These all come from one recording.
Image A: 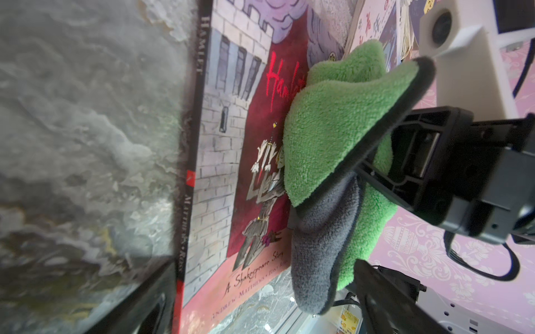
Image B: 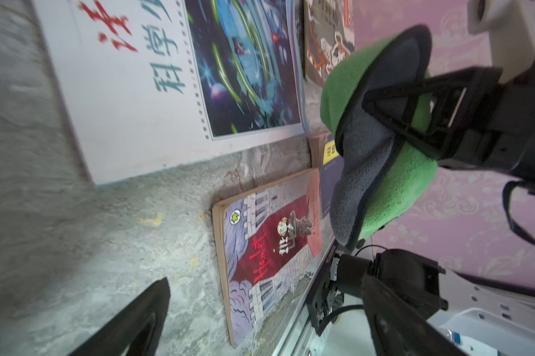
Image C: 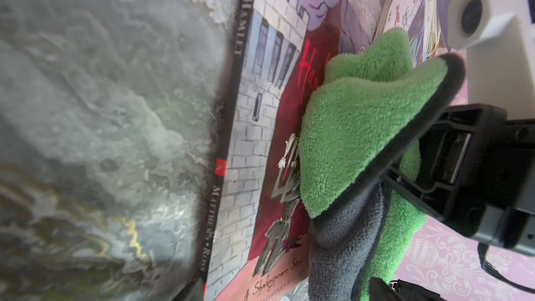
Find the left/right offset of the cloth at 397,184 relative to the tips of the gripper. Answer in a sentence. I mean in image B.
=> The off-center distance of the cloth at 397,184 from the gripper centerline is 12.0 centimetres right.
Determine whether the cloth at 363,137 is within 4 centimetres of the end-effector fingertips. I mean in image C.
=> no
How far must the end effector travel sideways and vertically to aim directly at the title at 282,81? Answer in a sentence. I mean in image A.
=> Lining the jaws up with the title at 282,81 requires a translation of 1.1 centimetres right and 7.8 centimetres up.
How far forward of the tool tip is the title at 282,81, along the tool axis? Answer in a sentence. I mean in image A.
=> The remaining forward travel before the fingers are even with the title at 282,81 is 7.3 centimetres.
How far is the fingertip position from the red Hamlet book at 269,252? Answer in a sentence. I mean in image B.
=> The separation between the fingertips and the red Hamlet book at 269,252 measures 13.7 centimetres.
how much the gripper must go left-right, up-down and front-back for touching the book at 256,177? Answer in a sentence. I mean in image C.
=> My fingers reach the book at 256,177 once I move 1.6 centimetres left, 2.9 centimetres up and 4.1 centimetres forward.
